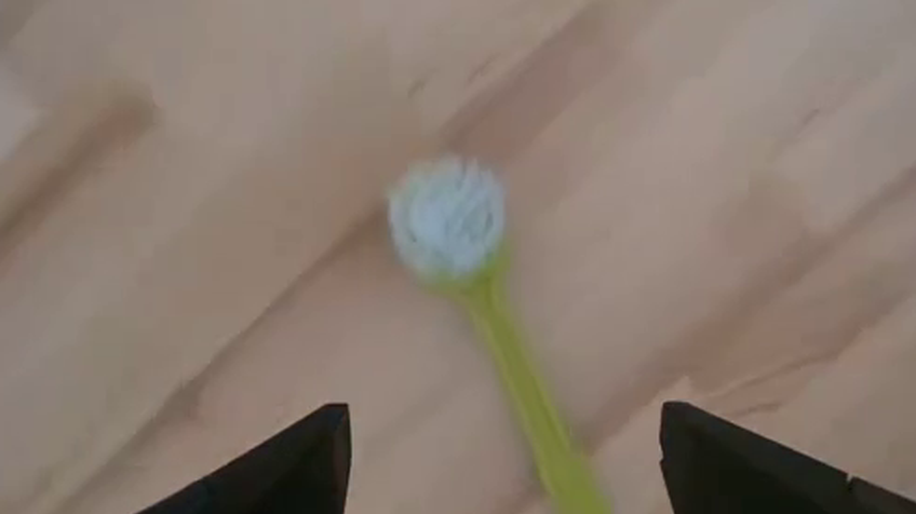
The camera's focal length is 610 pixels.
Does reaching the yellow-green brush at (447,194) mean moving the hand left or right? Left.
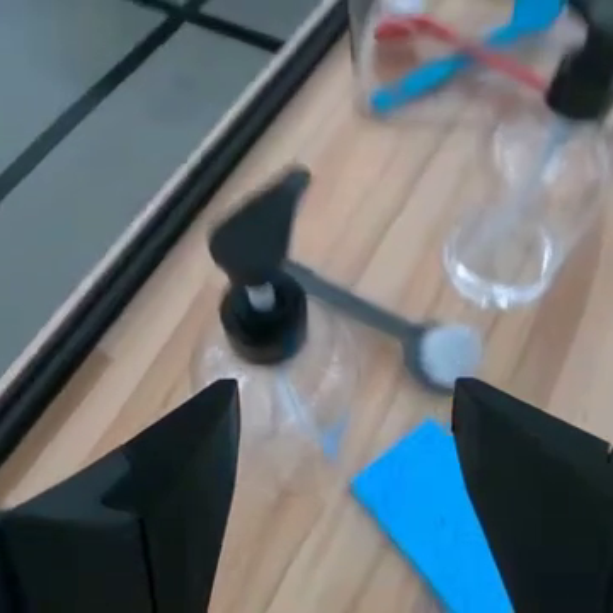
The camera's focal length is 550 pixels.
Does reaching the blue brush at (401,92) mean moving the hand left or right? Right.
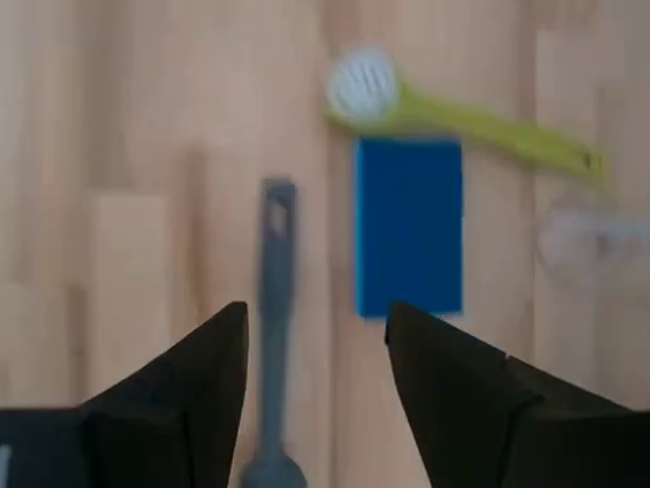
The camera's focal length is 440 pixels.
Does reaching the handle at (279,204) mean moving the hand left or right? Left.
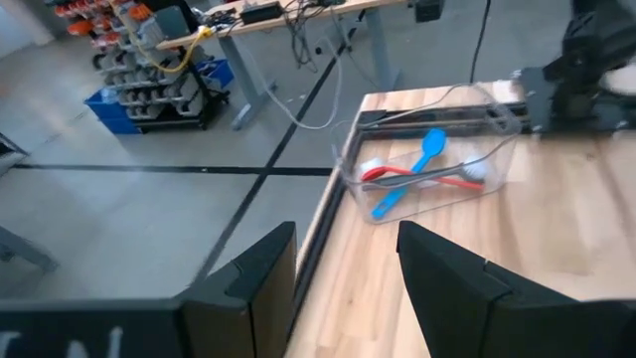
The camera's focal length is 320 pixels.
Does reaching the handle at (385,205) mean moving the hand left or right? Right.
